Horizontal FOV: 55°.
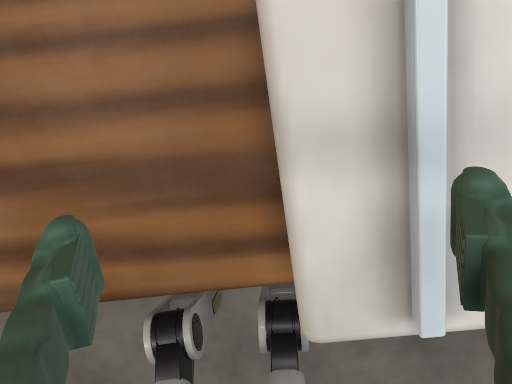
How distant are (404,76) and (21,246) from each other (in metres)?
0.36

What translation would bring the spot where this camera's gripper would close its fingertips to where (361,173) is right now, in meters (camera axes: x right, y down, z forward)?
(0.053, -0.024, 0.092)

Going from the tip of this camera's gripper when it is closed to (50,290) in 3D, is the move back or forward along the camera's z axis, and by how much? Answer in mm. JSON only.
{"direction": "back", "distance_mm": 36}

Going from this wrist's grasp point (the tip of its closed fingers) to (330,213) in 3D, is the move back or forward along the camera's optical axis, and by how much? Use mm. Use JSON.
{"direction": "forward", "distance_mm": 103}

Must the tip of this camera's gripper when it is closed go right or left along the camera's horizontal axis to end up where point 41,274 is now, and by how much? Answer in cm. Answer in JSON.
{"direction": "left", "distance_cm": 6.8}

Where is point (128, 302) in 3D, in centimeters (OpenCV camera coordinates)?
(-39.0, 33.8, 149.8)

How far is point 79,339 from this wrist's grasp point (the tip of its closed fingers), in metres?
0.07

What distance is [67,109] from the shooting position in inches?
15.13

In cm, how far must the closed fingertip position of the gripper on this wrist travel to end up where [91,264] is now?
6.3

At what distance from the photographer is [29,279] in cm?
14.6

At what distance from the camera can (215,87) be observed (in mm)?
373

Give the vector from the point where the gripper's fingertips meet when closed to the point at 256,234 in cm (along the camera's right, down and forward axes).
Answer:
(-0.4, 2.3, 24.6)

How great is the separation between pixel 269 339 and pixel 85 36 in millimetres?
621

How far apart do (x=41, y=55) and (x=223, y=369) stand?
139.8 cm

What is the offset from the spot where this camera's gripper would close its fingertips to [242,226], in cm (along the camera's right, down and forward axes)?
(-1.6, 1.6, 24.3)

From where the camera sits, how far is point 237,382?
1.61 meters

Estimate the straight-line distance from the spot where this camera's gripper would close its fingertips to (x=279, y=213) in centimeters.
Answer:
23.8

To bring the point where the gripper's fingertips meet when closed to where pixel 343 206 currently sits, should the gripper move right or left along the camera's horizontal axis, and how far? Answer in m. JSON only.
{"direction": "right", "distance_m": 0.045}

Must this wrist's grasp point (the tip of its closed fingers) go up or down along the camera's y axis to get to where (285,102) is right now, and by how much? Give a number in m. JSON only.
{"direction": "up", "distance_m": 0.061}

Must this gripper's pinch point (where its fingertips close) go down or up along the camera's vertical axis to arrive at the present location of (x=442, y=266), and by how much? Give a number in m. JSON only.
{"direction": "down", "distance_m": 0.027}
